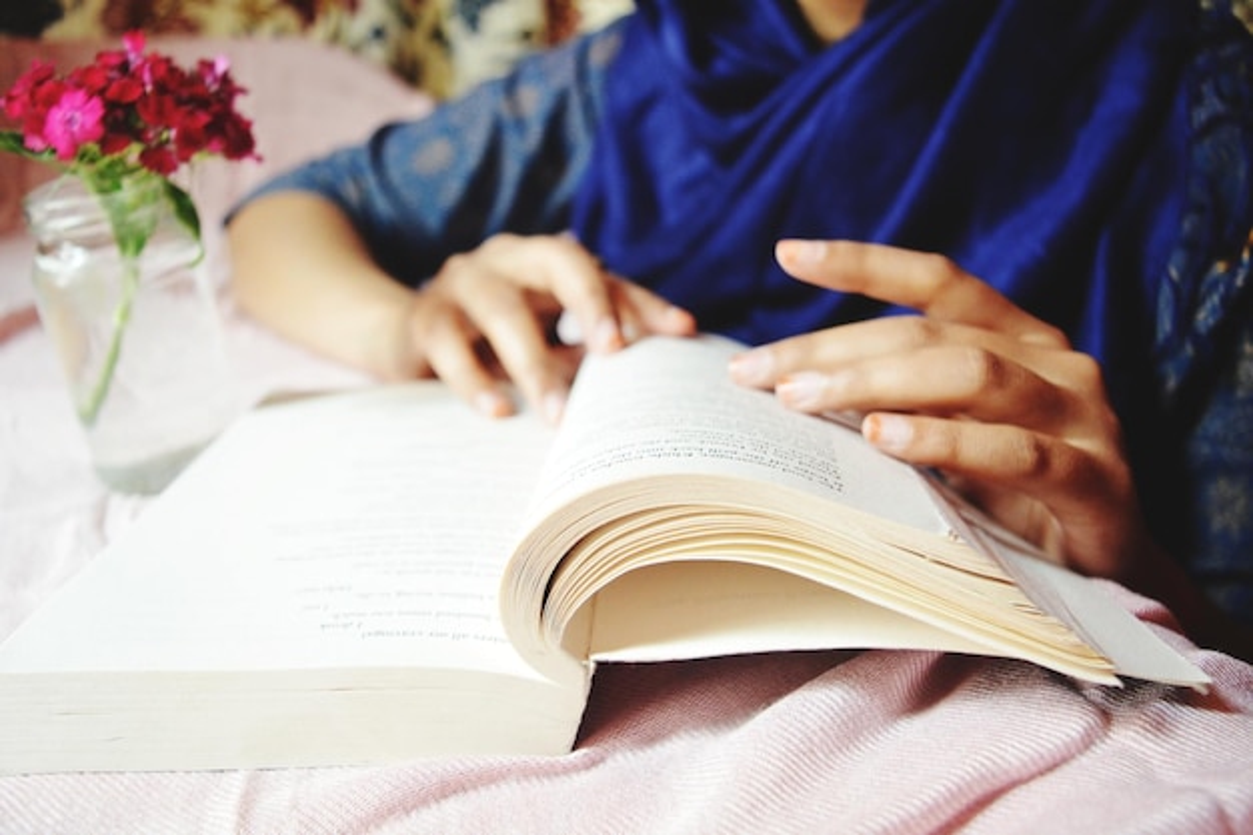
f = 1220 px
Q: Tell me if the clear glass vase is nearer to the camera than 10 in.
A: no
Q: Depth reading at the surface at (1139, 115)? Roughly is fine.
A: 21 in
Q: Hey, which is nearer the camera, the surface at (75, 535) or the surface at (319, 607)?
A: the surface at (319, 607)
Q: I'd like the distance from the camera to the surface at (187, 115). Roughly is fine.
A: 18 in
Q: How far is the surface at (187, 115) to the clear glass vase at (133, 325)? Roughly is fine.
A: 4 in
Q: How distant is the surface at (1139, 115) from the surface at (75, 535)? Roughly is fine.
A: 19 in
